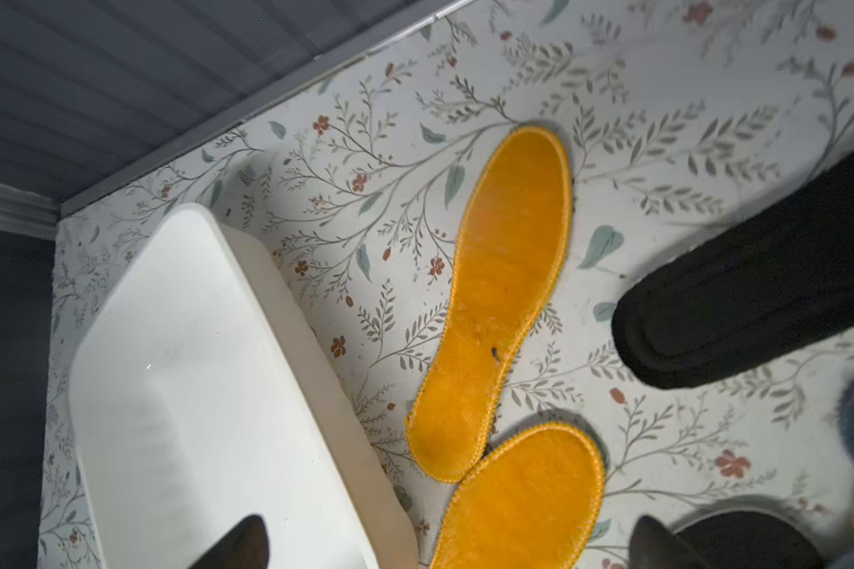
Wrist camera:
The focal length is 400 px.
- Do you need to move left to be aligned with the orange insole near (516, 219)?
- Nope.
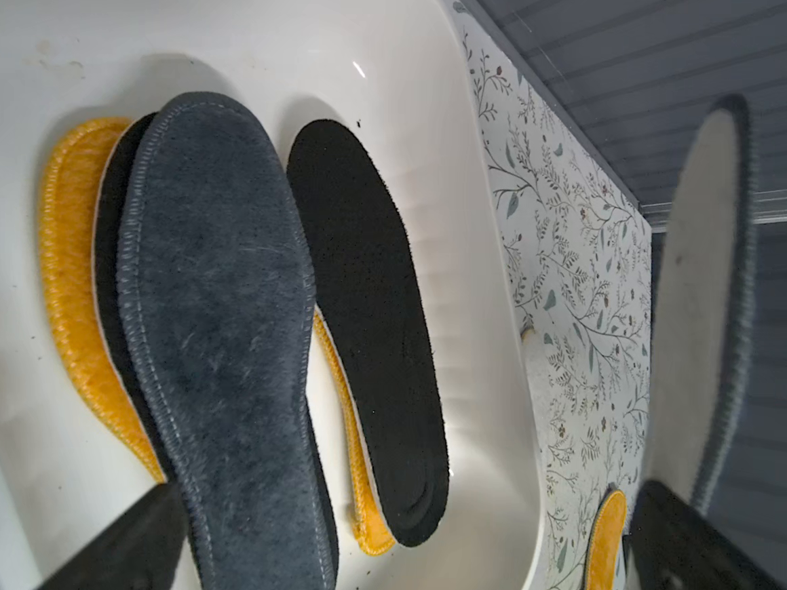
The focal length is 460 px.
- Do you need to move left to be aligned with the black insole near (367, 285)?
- Yep.
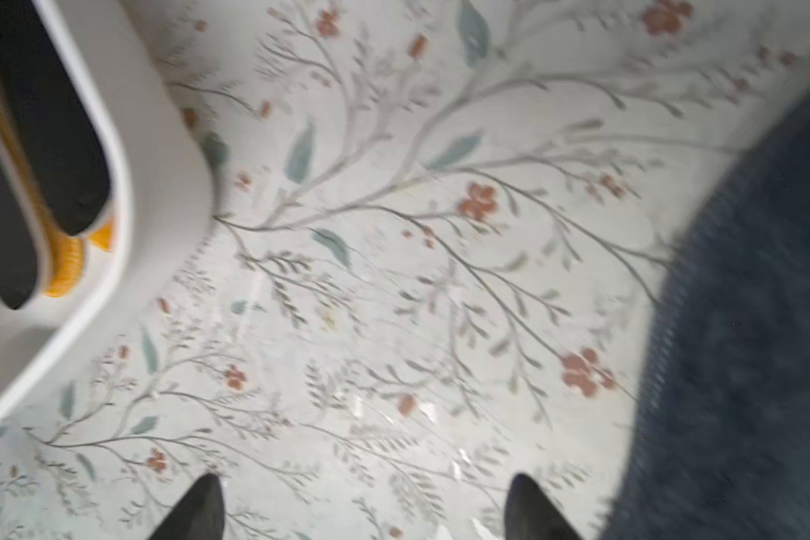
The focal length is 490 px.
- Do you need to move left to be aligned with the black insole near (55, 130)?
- Yep.
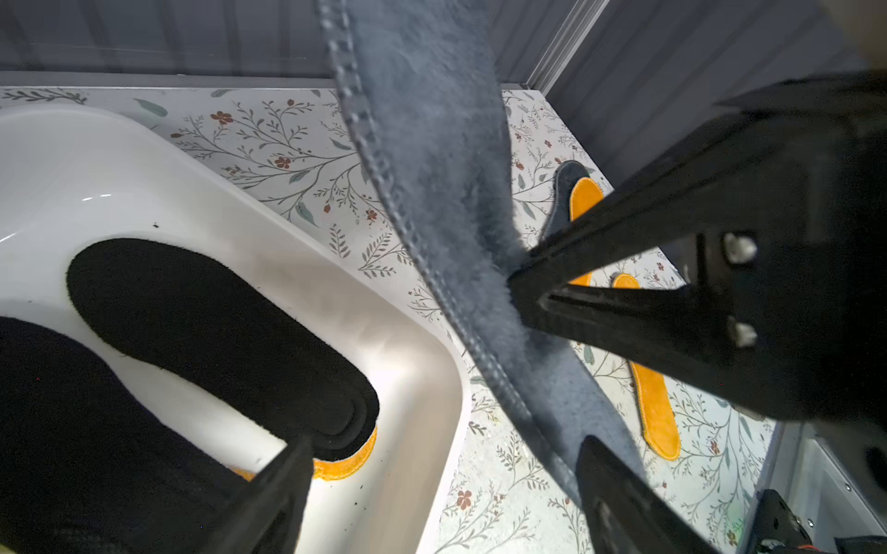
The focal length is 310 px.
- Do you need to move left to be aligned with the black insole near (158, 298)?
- Yep.
